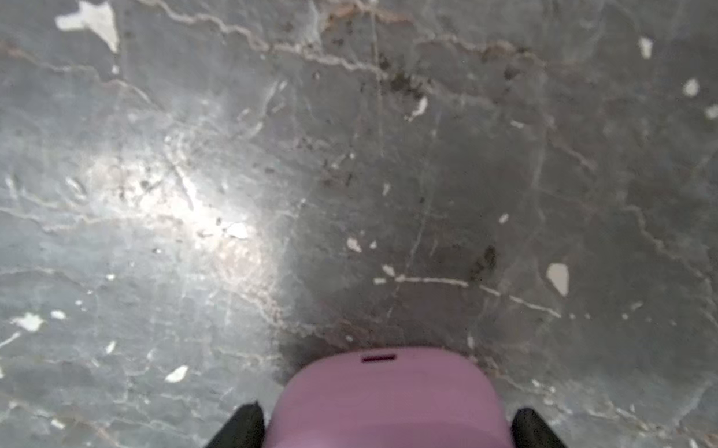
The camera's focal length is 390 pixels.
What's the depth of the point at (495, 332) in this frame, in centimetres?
10.0
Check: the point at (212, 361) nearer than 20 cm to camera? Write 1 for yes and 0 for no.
1
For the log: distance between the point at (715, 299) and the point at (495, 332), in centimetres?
5.7
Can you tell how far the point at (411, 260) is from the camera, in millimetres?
93
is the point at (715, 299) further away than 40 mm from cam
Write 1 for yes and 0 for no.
1
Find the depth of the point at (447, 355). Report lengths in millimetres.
95
